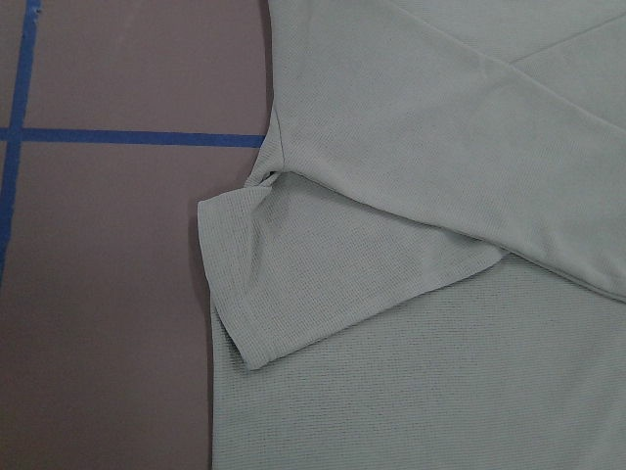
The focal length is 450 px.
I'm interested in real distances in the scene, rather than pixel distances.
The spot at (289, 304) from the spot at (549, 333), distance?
~0.198 metres

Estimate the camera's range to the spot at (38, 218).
~0.307 metres

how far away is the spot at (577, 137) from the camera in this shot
~0.387 metres

